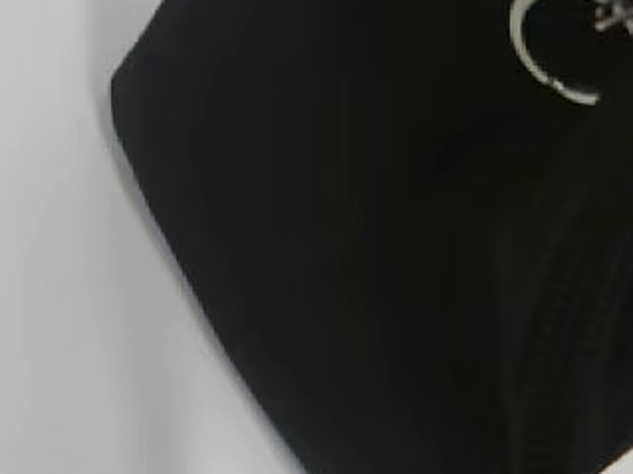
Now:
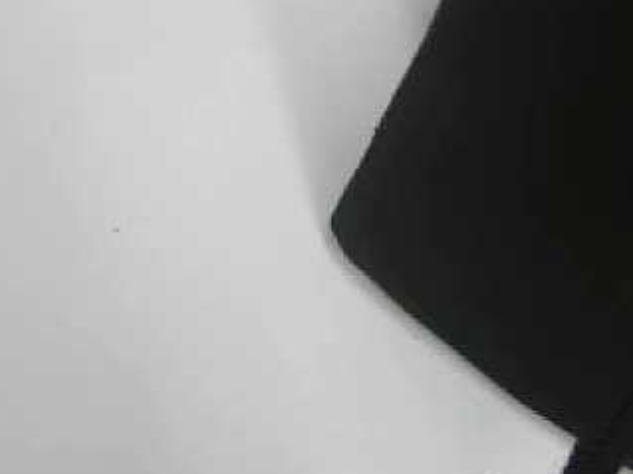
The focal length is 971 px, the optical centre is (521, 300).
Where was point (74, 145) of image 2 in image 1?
out of view
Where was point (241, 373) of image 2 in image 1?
out of view
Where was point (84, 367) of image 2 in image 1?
out of view
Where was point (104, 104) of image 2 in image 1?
out of view
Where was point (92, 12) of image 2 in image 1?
out of view
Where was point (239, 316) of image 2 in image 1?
out of view
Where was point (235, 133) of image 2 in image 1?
out of view
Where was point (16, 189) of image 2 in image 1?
out of view
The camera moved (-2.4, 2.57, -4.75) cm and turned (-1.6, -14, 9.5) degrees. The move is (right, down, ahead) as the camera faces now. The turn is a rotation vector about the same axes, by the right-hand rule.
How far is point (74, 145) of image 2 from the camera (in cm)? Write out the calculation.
Same point in image 1: out of view, so can't triangulate
Depth ≈ 28.4 cm
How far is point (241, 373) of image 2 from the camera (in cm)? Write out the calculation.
Same point in image 1: out of view, so can't triangulate
Depth ≈ 26.5 cm
